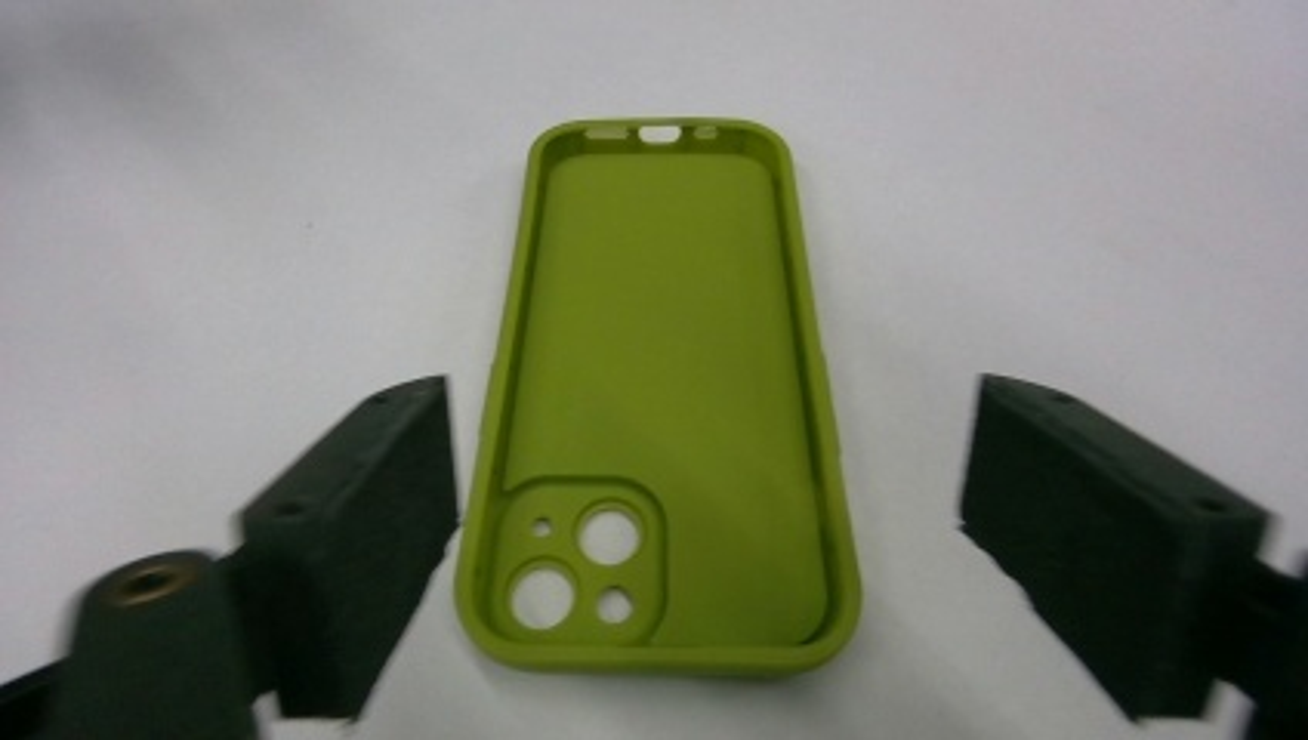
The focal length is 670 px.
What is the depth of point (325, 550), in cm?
6.3
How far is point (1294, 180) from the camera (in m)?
0.203
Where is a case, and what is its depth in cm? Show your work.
Location: (664, 356)
Edges: (488, 396), (828, 396)
Apparent size = 828 - 488 = 340 px
Real size ≈ 7.7 cm
Depth = focal length * real size / apparent size = 670 * 7.7 / 340 = 15.2 cm
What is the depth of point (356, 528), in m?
0.069
